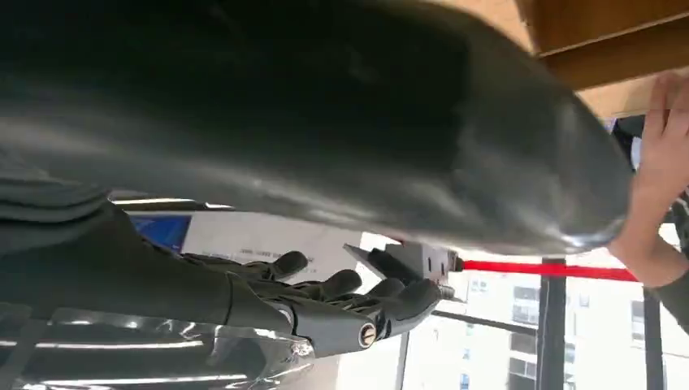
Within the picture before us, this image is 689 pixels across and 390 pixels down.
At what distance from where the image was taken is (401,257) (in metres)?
1.22

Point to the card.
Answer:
[244, 236]
